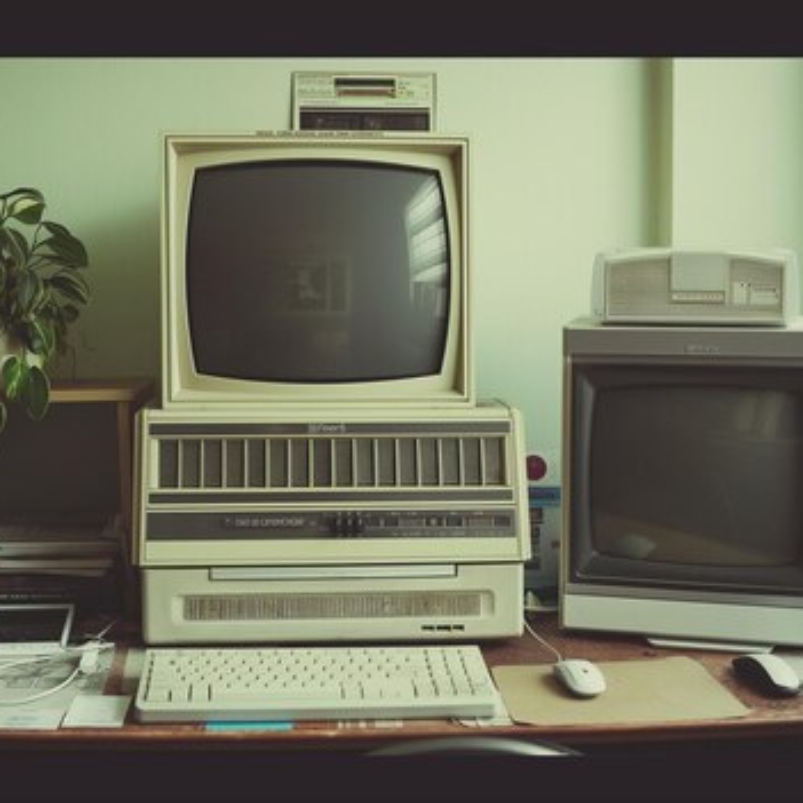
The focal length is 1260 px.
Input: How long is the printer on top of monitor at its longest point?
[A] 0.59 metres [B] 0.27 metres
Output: B
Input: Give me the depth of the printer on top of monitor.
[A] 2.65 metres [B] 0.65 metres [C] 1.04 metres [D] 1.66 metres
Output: D
